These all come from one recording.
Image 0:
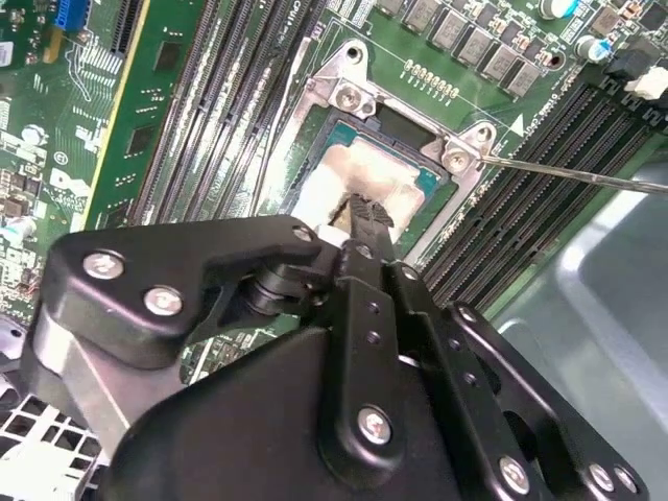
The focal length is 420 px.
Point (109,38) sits 0.139 metres from the camera.
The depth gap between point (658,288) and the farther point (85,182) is 0.027 metres.
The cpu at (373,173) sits 0.154 metres from the camera.
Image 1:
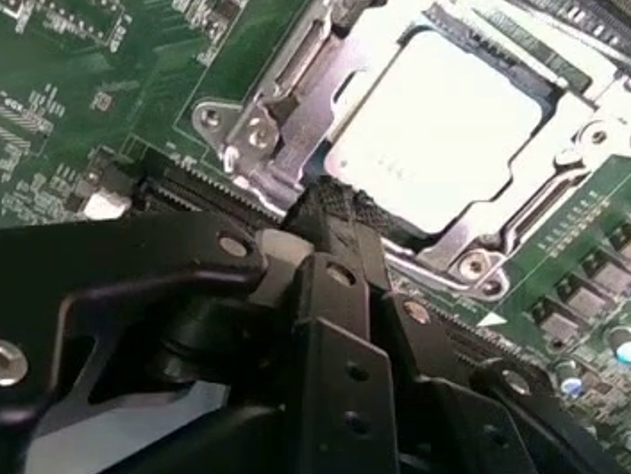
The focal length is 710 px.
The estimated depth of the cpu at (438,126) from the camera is 0.174 metres.
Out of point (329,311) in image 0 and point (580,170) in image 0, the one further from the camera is point (580,170) in image 0.
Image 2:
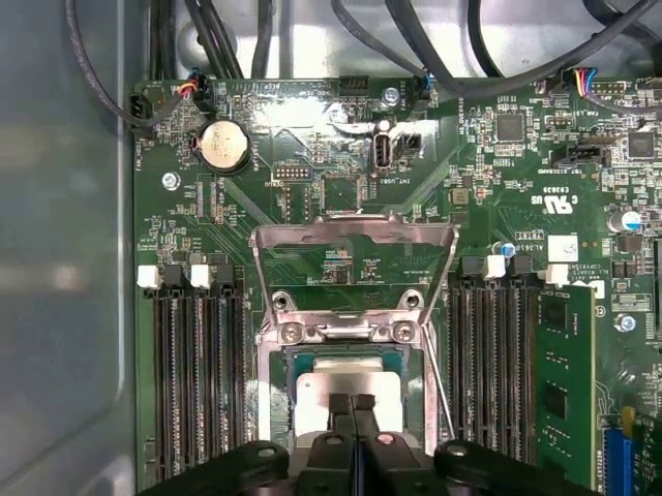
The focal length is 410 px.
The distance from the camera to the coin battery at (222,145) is 0.169 metres.
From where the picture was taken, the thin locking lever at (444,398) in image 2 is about 0.173 metres away.
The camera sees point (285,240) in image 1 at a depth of 0.131 metres.
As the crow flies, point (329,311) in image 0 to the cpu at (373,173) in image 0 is 0.074 metres.
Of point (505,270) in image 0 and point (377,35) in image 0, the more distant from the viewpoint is point (505,270) in image 0.
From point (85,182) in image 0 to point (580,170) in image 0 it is 0.196 metres.
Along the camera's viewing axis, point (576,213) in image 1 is 0.195 metres out.
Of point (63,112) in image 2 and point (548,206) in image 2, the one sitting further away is point (548,206) in image 2.
